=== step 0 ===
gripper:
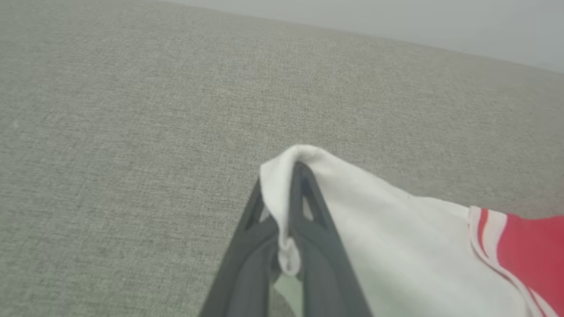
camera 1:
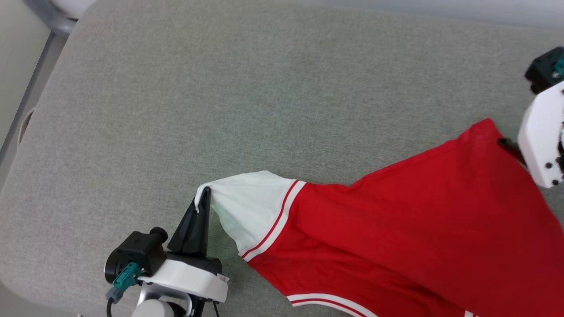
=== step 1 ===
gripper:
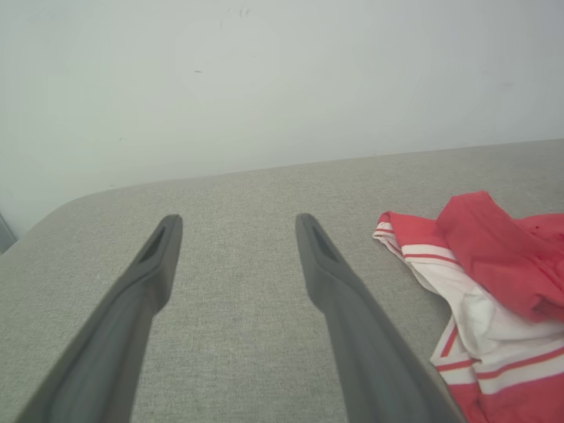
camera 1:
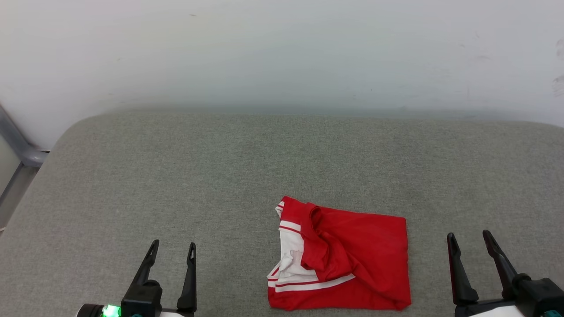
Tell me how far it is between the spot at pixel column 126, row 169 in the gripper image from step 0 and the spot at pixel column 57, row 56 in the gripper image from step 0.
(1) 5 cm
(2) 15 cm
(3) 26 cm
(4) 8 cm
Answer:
2
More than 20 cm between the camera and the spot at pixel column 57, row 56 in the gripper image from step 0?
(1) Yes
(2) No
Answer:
1
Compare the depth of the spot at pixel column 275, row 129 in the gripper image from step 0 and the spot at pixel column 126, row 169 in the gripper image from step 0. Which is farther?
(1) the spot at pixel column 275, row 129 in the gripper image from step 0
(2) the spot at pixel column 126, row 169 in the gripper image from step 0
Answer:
1
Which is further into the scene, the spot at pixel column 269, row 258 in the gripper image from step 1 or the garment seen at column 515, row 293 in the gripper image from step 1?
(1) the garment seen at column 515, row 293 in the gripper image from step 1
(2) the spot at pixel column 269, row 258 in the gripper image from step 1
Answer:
2
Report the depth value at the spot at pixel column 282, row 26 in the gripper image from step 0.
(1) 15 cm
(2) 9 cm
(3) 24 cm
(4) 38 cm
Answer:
4
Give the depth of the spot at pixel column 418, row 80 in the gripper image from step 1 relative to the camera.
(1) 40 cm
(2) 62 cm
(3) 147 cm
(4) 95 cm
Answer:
2
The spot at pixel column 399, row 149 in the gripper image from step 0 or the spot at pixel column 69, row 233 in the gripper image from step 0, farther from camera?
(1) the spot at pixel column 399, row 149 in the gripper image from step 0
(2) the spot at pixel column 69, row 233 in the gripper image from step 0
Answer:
1
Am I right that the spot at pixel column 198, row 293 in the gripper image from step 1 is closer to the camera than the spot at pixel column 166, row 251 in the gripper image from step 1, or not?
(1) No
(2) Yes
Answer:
1
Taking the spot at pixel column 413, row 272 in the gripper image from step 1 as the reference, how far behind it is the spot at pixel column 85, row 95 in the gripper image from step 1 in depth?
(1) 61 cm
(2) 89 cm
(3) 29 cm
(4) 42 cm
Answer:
3
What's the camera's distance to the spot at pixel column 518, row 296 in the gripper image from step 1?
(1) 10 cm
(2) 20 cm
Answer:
2
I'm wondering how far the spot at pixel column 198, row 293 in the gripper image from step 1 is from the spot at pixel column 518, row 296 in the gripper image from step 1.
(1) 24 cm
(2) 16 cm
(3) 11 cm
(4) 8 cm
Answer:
1
